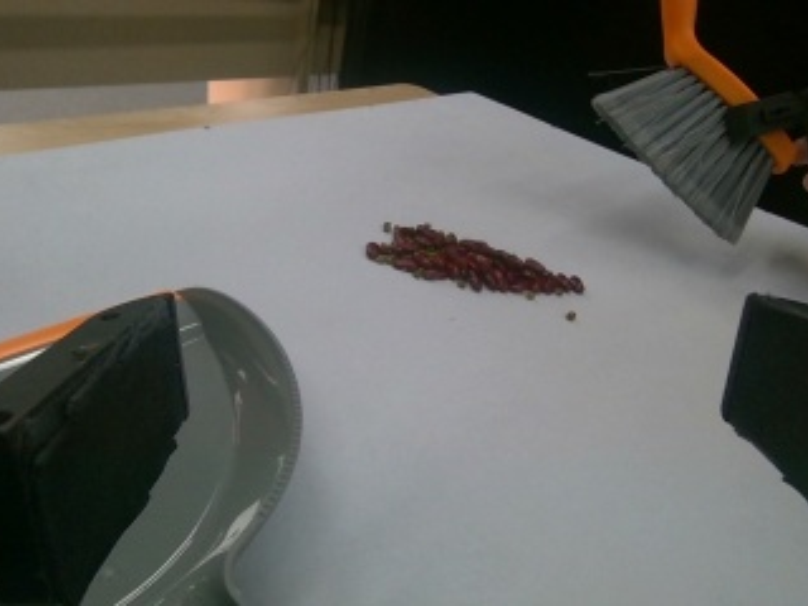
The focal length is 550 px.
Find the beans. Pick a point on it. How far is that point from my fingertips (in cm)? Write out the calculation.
Where the fingertips would meet: pixel (445, 312), depth ≈ 11.2 cm
Beans: pixel (473, 258), depth ≈ 35.3 cm
Forward = object depth - fingertip depth = 35.3 - 11.2 = 24.1 cm
Right of the fingertips ≈ 3.9 cm
Down from the fingertips ≈ -3.1 cm
Straight-line distance = √(forward² + right² + down²) = √(24.1² + 3.9² + (-3.1)²) = 24.6 cm
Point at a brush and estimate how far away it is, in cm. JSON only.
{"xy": [690, 135], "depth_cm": 37.9}
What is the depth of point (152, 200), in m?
0.341
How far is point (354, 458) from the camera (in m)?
0.212
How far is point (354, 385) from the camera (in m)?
0.244
